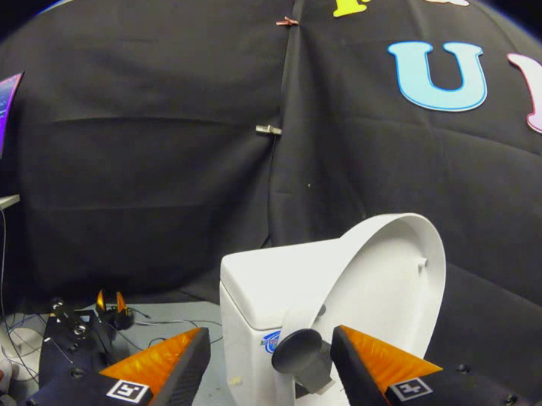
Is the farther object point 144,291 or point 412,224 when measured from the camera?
point 144,291

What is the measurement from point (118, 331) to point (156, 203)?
682 millimetres

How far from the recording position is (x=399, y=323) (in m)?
0.312

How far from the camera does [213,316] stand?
955 millimetres

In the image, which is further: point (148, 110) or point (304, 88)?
point (304, 88)

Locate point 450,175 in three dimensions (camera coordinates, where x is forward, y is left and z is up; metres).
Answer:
(0.536, -0.478, 0.103)

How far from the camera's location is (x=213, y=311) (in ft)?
3.251

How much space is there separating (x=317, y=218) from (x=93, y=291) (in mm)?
1047

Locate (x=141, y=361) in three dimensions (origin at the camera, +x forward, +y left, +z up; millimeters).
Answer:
(82, 63, -83)

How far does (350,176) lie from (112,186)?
2.813ft

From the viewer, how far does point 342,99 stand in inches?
35.70

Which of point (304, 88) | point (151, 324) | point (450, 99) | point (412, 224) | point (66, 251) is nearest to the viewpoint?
point (412, 224)

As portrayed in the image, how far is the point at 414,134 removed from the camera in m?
0.636

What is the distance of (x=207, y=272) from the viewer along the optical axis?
1054 mm

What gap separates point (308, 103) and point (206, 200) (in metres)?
0.687

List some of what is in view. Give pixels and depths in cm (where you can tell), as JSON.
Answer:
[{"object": "white toilet lid", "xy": [388, 285], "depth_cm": 28.3}, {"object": "white tank", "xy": [256, 278], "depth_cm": 24.2}, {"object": "dark round knob", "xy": [301, 357]}]

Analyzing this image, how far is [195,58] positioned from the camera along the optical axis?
0.804 m

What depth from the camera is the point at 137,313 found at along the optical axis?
0.946m
